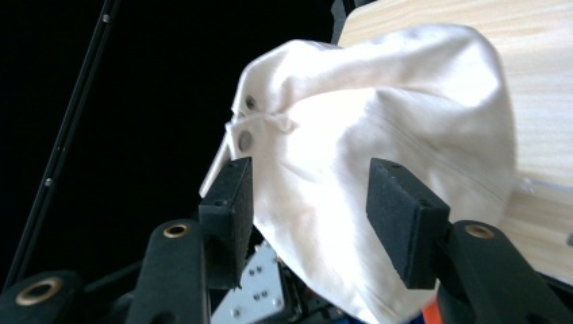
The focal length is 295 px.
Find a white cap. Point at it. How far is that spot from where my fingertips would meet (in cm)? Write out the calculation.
Where the fingertips would meet: at (309, 179), depth ≈ 11.2 cm
White cap: at (377, 135), depth ≈ 15.6 cm
Ahead = object depth - fingertip depth = 15.6 - 11.2 = 4.4 cm
Right of the fingertips ≈ 4.0 cm
Down from the fingertips ≈ -2.0 cm
Distance = √(ahead² + right² + down²) = √(4.4² + 4.0² + (-2.0)²) = 6.3 cm
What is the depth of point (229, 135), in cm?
17.1
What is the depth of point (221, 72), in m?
1.19
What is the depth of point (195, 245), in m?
0.07
